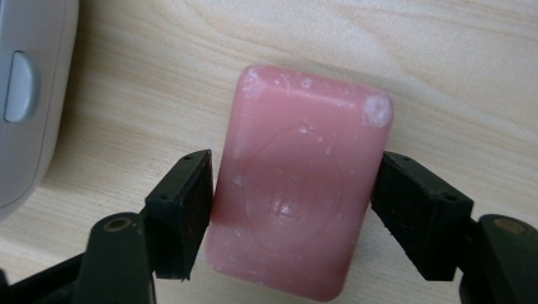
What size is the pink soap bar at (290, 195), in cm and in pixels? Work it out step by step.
Physical span ≈ 6.6 cm
Edge pixels: (268, 285), (320, 77)
Apparent span = √((320 − 268)² + (285 − 77)²) = 214 px
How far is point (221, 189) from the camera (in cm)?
8.5
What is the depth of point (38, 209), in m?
0.138
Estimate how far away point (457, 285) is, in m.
0.103
